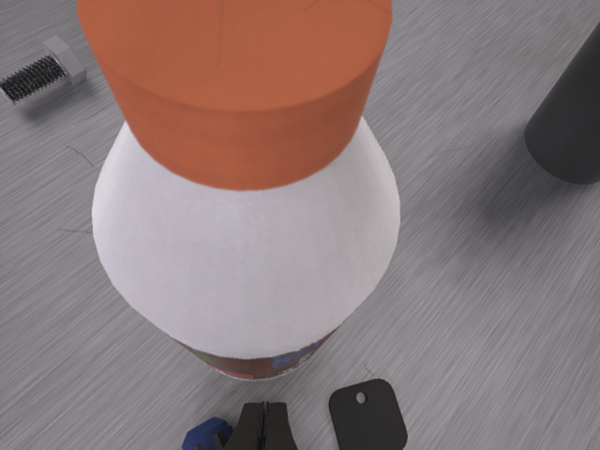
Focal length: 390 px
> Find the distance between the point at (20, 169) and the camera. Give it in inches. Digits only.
7
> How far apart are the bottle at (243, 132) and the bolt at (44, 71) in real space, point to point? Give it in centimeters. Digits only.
20
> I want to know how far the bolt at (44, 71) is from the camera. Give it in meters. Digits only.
0.18
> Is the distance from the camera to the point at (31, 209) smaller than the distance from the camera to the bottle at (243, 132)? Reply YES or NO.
NO
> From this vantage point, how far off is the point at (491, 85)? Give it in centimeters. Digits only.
22
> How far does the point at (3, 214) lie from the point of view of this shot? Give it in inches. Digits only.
6
